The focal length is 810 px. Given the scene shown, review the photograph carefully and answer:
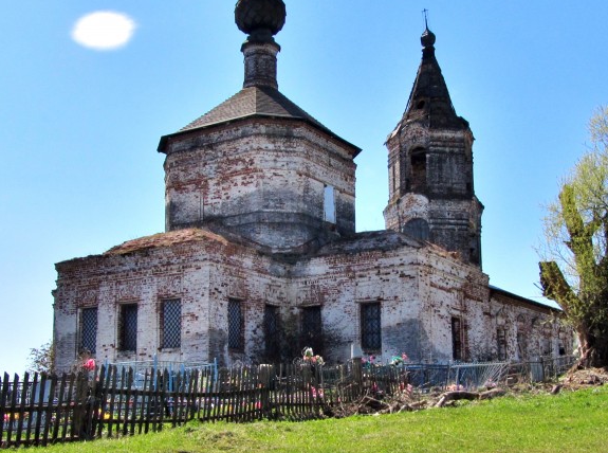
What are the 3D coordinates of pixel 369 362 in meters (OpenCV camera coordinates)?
(1.58, 3.28, 19.29)

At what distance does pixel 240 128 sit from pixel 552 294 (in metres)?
11.6

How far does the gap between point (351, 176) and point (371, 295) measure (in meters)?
6.69

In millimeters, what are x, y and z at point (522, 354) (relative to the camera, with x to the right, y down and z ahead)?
(8870, 5162, 32389)

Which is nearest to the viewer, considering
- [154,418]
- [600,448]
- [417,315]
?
[600,448]

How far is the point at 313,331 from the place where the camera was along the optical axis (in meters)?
25.4

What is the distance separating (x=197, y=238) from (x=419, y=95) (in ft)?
50.5

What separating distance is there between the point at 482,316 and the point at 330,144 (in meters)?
8.11

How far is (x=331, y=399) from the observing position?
53.7 ft

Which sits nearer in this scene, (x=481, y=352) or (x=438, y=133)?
(x=481, y=352)

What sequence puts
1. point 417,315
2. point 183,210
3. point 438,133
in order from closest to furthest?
1. point 417,315
2. point 183,210
3. point 438,133

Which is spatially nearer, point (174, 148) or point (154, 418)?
point (154, 418)

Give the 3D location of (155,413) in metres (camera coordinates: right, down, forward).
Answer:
(-2.49, 3.13, 13.39)

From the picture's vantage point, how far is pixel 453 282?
26.1 m

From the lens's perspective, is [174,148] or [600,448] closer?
[600,448]

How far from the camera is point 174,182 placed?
28615 millimetres

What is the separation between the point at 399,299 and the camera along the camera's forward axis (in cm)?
2398

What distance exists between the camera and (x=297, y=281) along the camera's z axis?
25.8 metres

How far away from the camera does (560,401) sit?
593 inches

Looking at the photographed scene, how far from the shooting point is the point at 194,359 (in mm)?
22346

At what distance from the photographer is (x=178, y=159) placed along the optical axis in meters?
28.6

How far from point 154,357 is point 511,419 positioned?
12607 mm

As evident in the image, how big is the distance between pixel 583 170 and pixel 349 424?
13.3m
